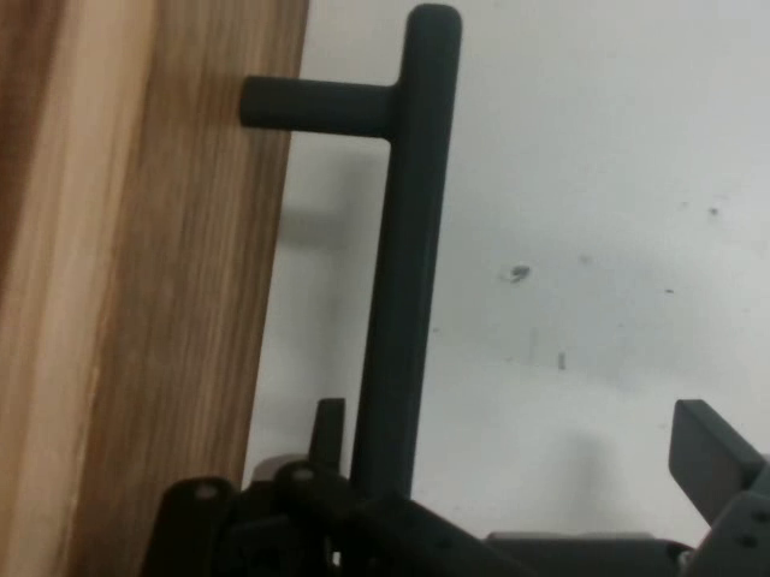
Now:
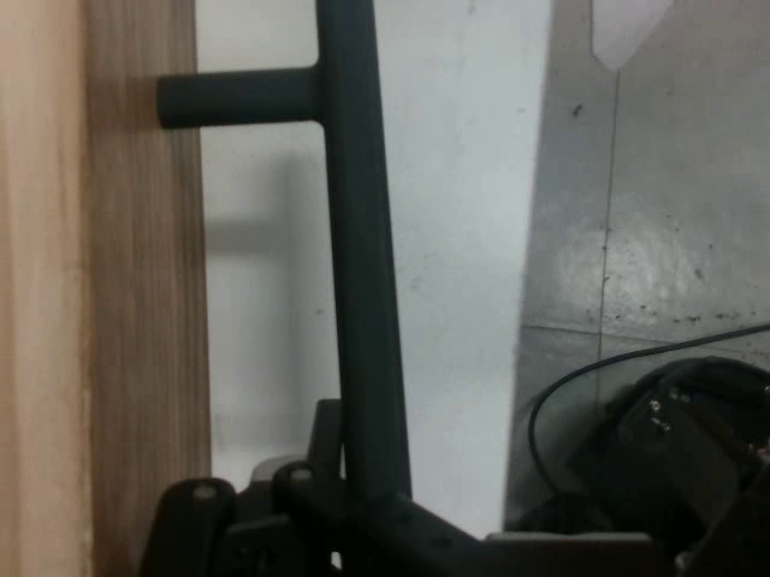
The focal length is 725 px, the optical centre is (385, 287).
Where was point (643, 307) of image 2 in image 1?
out of view
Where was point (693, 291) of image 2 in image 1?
out of view
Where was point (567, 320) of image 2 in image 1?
out of view
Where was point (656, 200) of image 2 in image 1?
out of view
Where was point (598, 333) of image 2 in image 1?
out of view
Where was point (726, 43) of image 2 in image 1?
out of view
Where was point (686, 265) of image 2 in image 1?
out of view
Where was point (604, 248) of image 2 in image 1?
out of view
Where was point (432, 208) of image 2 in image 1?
out of view
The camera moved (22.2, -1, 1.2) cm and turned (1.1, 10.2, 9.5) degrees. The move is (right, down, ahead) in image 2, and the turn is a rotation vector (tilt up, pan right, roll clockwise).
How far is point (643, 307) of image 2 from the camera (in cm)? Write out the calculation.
Match in image 1: out of view, so can't triangulate
Depth by eye ≈ 82.5 cm
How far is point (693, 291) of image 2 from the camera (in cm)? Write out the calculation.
Match in image 1: out of view, so can't triangulate
Depth by eye ≈ 83.2 cm
